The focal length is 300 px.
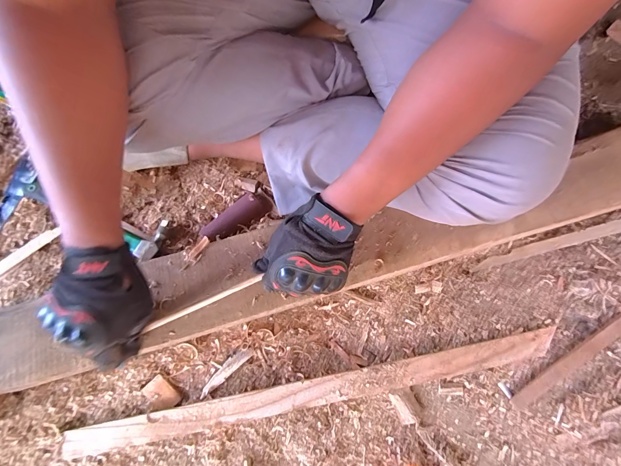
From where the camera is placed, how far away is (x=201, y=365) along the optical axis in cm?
45.4

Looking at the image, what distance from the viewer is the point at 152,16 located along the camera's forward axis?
0.32 meters

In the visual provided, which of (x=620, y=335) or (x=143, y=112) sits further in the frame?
(x=620, y=335)

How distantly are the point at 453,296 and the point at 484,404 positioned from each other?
0.16 m

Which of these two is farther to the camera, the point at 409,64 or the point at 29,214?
the point at 29,214

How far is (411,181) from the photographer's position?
31.9 centimetres

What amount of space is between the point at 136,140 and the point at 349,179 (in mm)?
276

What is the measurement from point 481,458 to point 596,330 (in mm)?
255

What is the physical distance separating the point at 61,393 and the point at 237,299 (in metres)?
0.30

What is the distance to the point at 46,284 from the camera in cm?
45.9

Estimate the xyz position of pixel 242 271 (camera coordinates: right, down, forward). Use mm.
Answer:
(-97, 56, 426)

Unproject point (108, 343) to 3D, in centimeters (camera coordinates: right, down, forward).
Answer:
(-22.3, 12.3, 32.9)

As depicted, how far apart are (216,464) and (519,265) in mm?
553

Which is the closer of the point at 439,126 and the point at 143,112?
the point at 439,126

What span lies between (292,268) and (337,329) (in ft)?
0.65

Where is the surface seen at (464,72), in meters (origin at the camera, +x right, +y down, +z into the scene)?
(0.141, -0.147, 0.274)

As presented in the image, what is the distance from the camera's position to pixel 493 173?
12.61 inches

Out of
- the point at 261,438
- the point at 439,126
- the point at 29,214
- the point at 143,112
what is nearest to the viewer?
the point at 439,126

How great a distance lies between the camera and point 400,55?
352 millimetres

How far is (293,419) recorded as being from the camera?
0.44m

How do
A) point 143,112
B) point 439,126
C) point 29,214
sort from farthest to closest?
point 29,214
point 143,112
point 439,126

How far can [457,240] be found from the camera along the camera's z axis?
43.2 cm

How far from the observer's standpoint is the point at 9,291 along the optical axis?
45.4 centimetres
